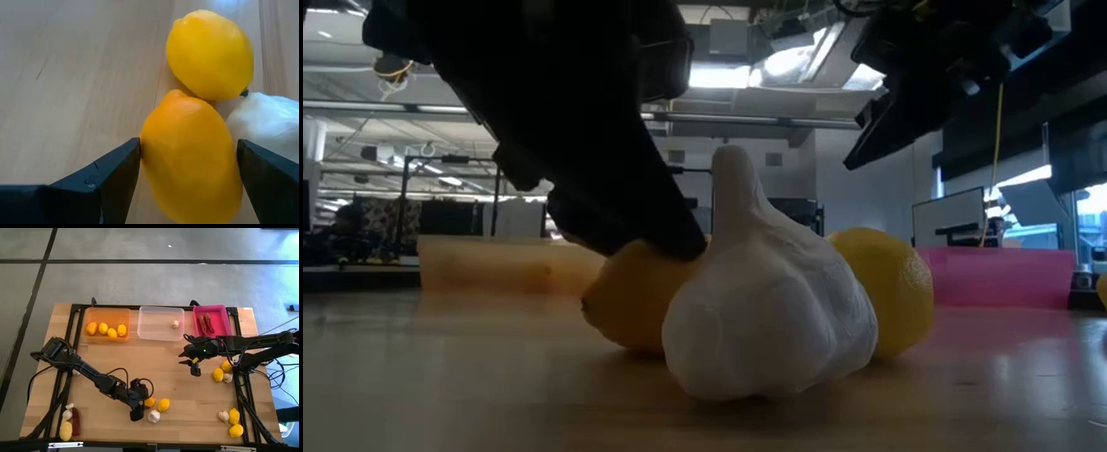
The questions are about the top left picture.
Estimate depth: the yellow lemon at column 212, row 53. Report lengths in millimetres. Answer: approx. 123 millimetres
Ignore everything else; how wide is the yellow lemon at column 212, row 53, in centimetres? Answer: approx. 6.6 centimetres
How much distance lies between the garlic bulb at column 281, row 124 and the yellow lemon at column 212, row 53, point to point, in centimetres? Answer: approx. 5.8 centimetres
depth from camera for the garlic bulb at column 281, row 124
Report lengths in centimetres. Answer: approx. 11.3 centimetres
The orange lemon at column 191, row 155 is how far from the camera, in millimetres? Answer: approx. 95 millimetres
